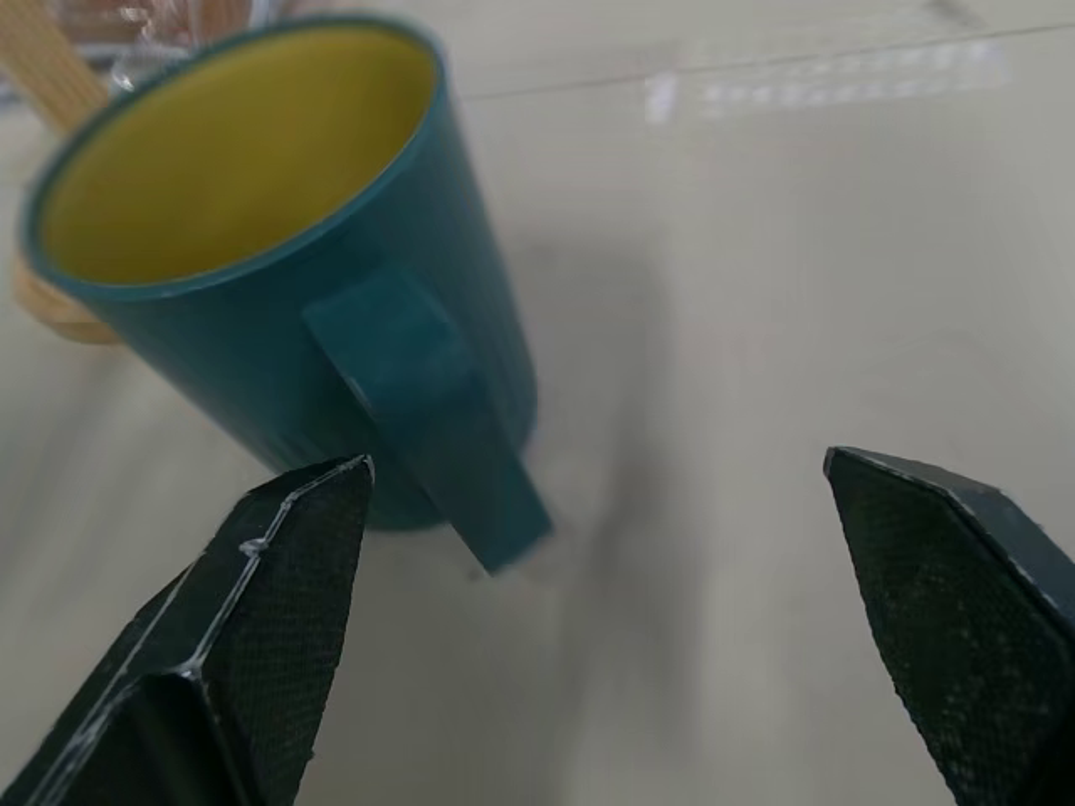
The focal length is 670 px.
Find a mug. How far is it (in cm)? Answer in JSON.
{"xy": [271, 294], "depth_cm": 9.5}
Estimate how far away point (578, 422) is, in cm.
16.5
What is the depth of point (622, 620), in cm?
13.6
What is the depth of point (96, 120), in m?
0.127
